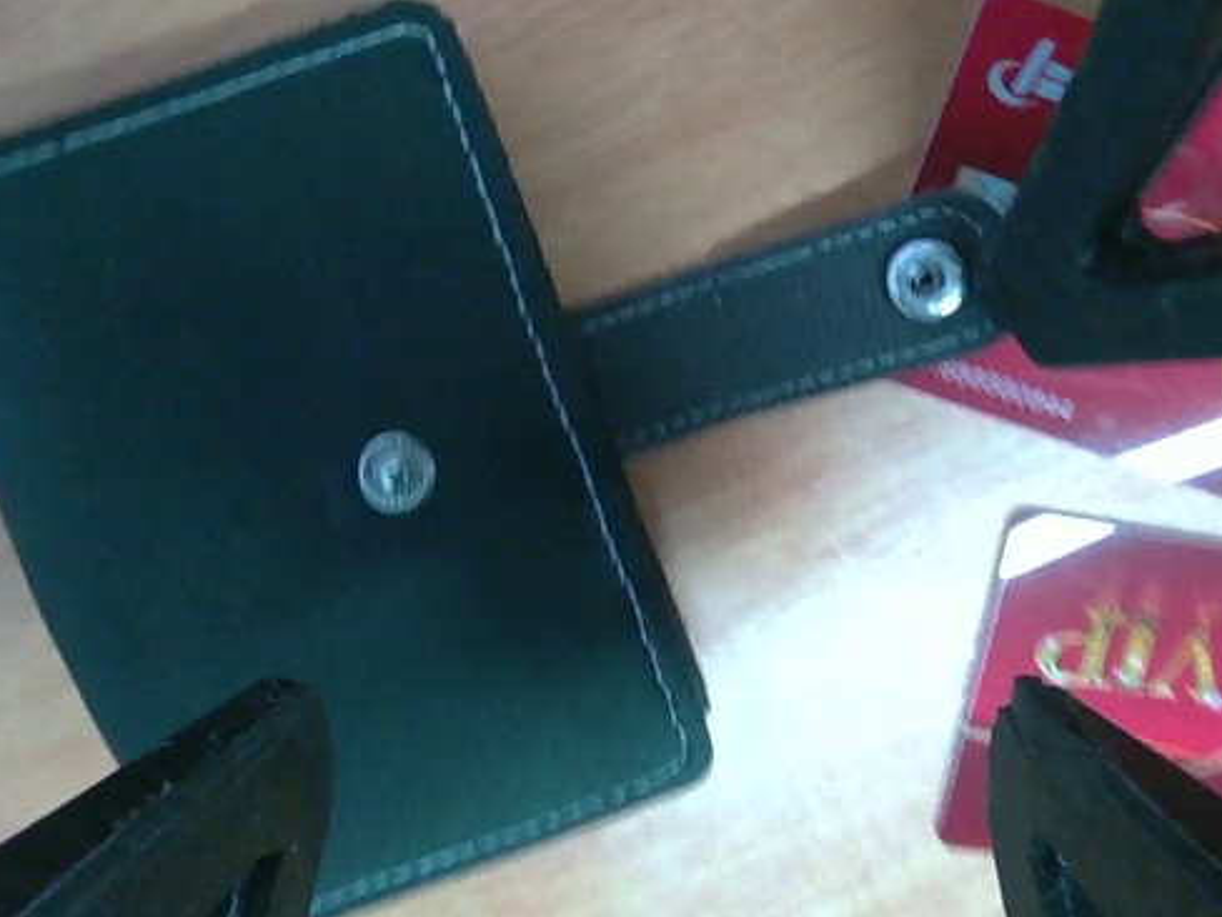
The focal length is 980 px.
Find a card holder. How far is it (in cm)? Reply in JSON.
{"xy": [286, 424], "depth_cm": 11.8}
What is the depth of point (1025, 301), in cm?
11.4
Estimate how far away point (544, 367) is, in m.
0.12
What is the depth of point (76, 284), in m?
0.12
